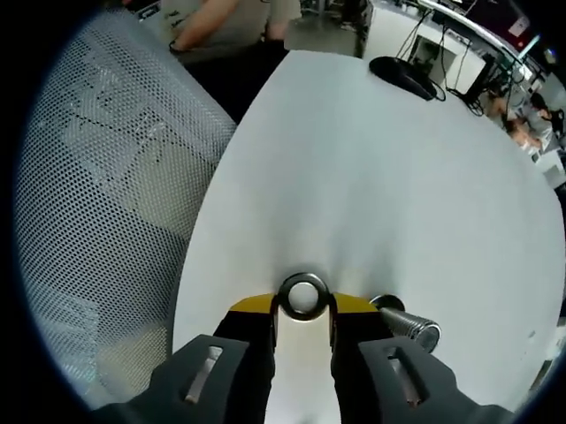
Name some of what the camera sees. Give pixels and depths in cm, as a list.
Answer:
- table [371,177]: 15.2 cm

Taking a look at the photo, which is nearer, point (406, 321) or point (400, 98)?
point (406, 321)

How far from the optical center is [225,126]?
17.6 centimetres

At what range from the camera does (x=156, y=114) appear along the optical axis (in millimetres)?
111

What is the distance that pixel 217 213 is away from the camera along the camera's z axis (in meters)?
0.147

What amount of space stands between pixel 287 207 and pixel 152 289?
15.9 cm

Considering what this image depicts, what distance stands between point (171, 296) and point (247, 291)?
0.107 meters

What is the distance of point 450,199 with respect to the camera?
143 mm

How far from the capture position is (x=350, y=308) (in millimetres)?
86

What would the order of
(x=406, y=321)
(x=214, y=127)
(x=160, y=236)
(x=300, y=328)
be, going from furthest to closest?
(x=214, y=127) > (x=160, y=236) > (x=300, y=328) > (x=406, y=321)

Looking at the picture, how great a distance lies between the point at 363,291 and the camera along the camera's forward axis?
123 mm

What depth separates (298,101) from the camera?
187mm

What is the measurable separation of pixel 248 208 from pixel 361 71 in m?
0.260

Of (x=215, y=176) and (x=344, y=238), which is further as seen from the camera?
(x=215, y=176)

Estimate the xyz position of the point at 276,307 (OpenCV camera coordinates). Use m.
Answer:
(-0.012, 0.056, 0.099)

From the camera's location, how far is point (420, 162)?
0.157 meters

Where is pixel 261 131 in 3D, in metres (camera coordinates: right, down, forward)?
(-0.035, -0.082, 0.173)

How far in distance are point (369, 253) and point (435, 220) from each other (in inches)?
3.01
